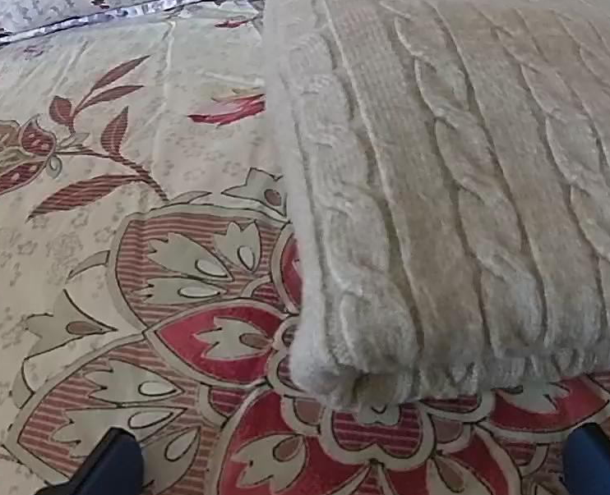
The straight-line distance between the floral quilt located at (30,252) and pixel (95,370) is sixty-two millimetres.
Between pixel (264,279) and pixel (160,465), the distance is fifty-nine millimetres.
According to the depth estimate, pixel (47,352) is one hundred thirty-three millimetres from the camera.
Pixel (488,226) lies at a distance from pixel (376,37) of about fifty-nine millimetres.
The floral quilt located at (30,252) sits one hundred sixty-two millimetres from the camera.
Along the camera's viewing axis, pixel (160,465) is one hundred nine millimetres out.
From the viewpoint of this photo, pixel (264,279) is one hundred forty-three millimetres away.
